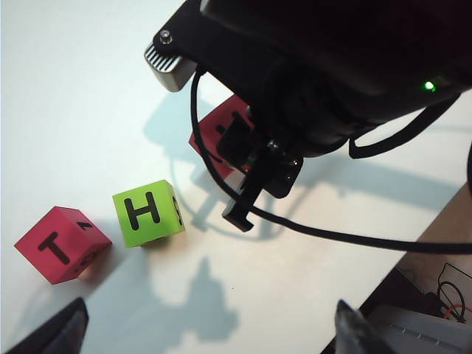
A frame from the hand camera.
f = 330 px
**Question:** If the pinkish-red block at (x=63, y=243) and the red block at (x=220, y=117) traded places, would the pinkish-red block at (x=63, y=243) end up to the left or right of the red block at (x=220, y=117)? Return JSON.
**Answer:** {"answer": "right"}

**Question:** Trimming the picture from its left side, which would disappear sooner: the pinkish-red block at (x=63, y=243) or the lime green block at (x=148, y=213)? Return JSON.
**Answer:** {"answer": "the pinkish-red block"}

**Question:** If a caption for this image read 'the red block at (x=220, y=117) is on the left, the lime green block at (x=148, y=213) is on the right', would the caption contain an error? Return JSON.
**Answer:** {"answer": "yes"}

